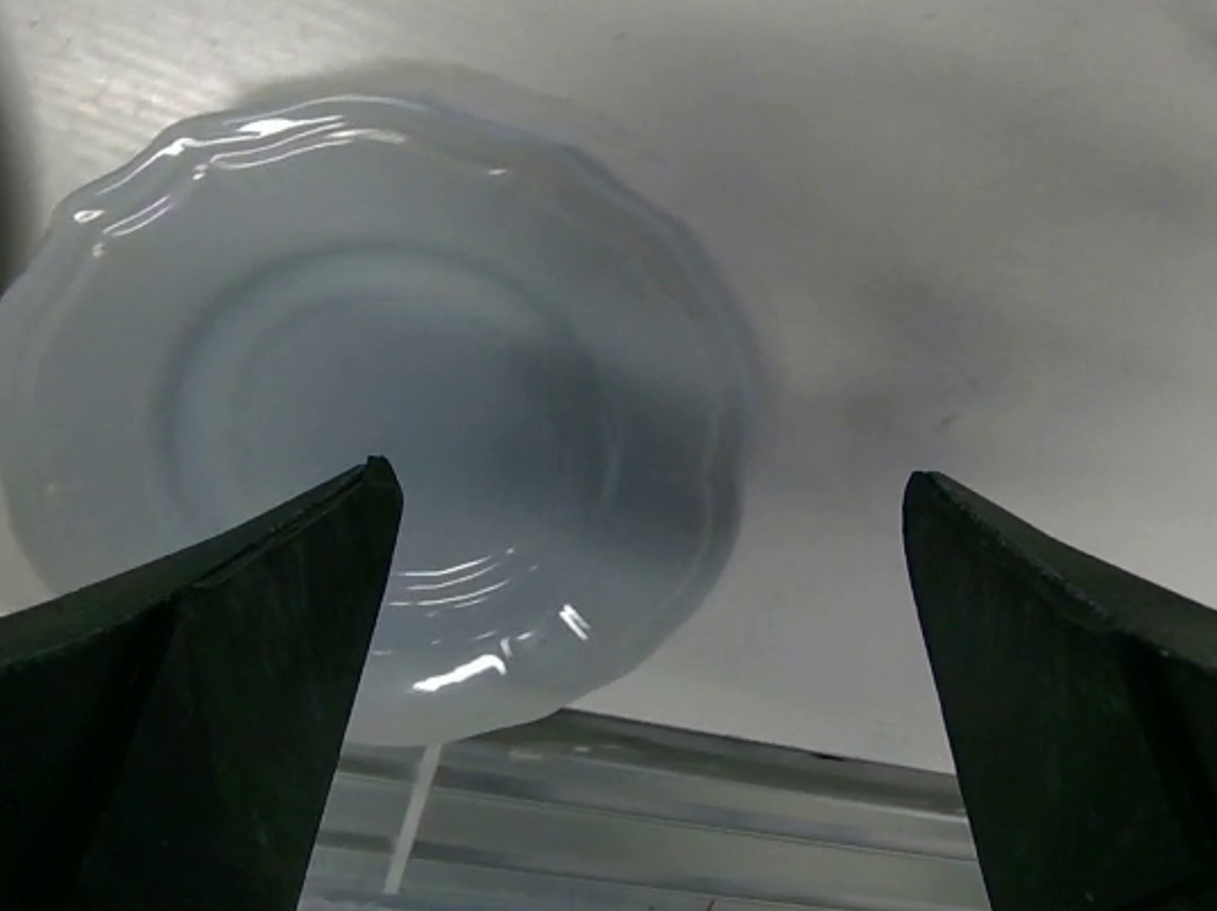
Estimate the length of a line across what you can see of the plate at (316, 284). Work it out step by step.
True size ~ 15.9 cm
Edge pixels: (48, 234), (717, 574)
Size in pixels = sqrt((717 - 48)**2 + (574 - 234)**2) = 750 px
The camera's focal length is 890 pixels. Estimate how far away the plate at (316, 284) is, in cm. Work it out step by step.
Depth = focal length * true size / size in pixels = 890 * 15.9 / 750 = 18.9 cm
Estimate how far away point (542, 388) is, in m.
0.197
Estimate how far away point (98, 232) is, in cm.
15.9
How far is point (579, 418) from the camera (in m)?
0.202
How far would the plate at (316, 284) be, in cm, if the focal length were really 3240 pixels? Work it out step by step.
Depth = focal length * true size / size in pixels = 3240 * 15.9 / 750 = 68.7 cm
